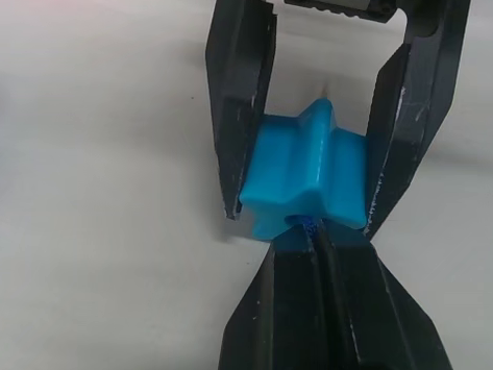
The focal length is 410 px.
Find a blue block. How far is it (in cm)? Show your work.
Pixel: (305, 172)
Edges: (248, 175), (365, 160)
Size in the image = sqrt((365 - 248)^2 + (175 - 160)^2) = 118 px
Physical size ≈ 3.2 cm
Depth = focal length * physical size / size in the image = 410 * 3.2 / 118 = 11.1 cm
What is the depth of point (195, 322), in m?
0.107
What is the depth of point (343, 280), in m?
0.069
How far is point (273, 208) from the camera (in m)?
0.104
